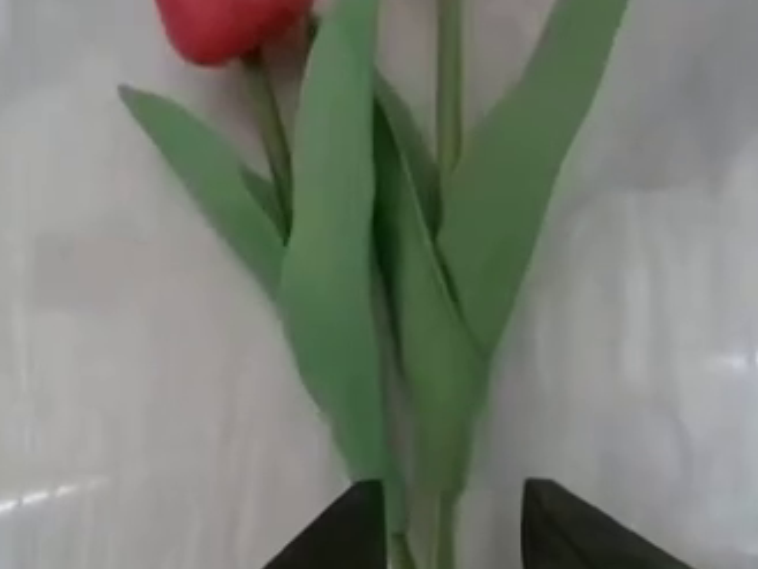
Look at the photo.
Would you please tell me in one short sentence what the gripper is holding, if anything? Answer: The gripper does not appear to be holding anything, as its fingers are open.
What distance along the pointing axis separates the jaws from the red tulip at <231, 8>, in cm? Reply in plain English. Answer: Estimated 5.6 centimetres.
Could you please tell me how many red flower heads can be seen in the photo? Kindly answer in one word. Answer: One
how far is the red tulip at <231, 8> off the gripper centerline, left or right, in cm? Reply in plain English. Answer: Best guess: 3.9 centimetres left.
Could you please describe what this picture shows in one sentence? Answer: The picture shows a red tulip-like flower and green stems with broad leaves lying on a pale, shiny surface, with two dark gripper fingers at the bottom edge.
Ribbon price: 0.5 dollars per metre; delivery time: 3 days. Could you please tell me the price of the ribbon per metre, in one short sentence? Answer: The ribbon costs 0.5 dollars per metre.
